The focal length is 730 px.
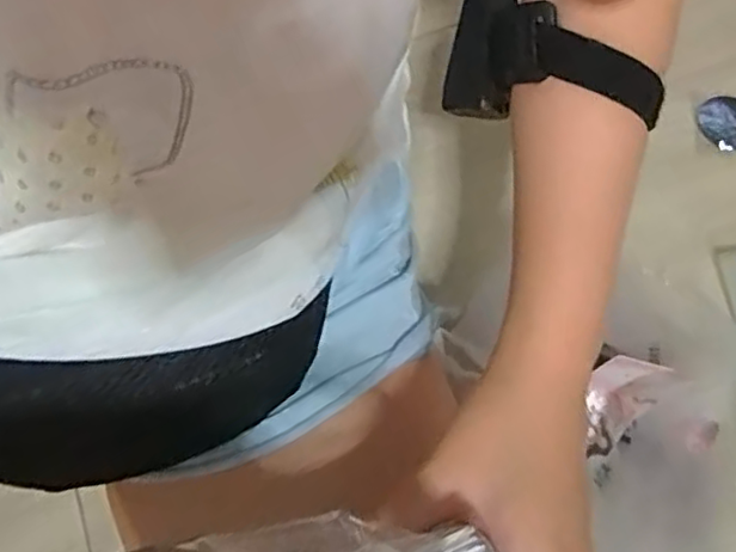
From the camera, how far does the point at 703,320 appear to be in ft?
1.74

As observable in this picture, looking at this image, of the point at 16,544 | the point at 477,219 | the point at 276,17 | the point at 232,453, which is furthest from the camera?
the point at 477,219

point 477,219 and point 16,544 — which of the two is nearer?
point 16,544

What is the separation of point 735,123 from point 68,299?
21.30 inches

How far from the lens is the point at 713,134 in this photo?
1.948 feet

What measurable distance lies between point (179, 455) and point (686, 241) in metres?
0.40

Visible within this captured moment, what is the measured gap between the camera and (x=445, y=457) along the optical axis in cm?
28.8

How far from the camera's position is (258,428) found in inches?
15.30

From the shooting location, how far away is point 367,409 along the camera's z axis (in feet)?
1.29

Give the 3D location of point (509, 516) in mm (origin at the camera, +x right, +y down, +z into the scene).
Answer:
(52, 85, 273)

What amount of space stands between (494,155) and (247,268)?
0.34 m

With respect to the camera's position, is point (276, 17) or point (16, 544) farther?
point (16, 544)

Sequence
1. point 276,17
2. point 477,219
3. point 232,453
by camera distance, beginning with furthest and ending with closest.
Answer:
point 477,219 > point 232,453 > point 276,17

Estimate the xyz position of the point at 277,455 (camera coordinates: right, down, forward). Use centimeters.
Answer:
(-4.3, 8.7, 39.0)

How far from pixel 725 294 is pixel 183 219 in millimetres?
427

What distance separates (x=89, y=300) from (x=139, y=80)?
0.328ft

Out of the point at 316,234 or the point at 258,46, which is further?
the point at 316,234

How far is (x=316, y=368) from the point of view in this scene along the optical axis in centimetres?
39.3

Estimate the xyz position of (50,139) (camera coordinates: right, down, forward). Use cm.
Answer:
(-9.2, -4.1, 22.3)

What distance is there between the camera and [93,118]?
22.4 centimetres

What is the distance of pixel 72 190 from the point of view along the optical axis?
244 millimetres

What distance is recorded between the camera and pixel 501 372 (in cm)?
29.5

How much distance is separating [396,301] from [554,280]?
0.16 metres
